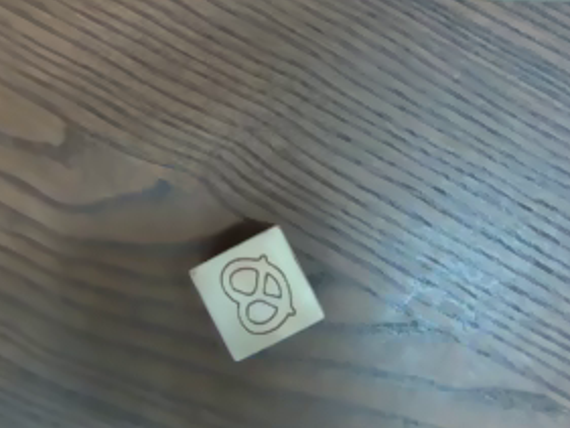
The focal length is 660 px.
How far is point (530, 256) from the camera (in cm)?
21.2
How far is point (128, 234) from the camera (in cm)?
22.3
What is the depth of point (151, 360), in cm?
22.6
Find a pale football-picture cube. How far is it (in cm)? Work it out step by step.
Position in the image: (254, 289)
Edges: (233, 247), (280, 339)
Size in pixels = √((280 - 233)² + (339 - 247)²) = 103 px
Real size ≈ 3.0 cm
Distance from the camera = focal length · real size / size in pixels = 660 · 3.0 / 103 = 19.2 cm
